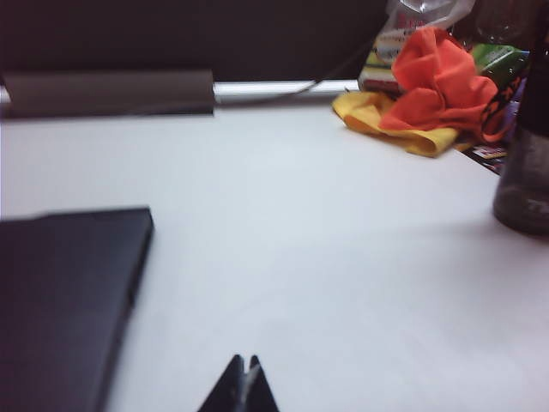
Q: The point at 511,87 farther than the point at 494,390 by? Answer in millimeters. Roughly is fine. Number only.
A: 310
Q: Quick one: depth of the point at 45,215? Answer in millimeters. Roughly is fine. Number only.
A: 367
Q: Work out how far the point at 494,390 is from the point at 511,87. Answer in millimeters. Roughly is fine. Number only.
A: 458
Q: which one closer to camera, the point at 292,48 or the point at 469,159?
A: point at 469,159
Q: I want to know how far the point at 345,266 is from the camera. Answer in millimeters. Roughly is fine. Number only.
A: 335
Q: How far is the point at 345,266 from the point at 436,162? Answer in millimeters. Roughly is fine. Number only.
A: 259
Q: For the log: distance between the point at 45,215 and the point at 292,48? Answer in millimeters. Roughly is fine. Number only.
A: 550
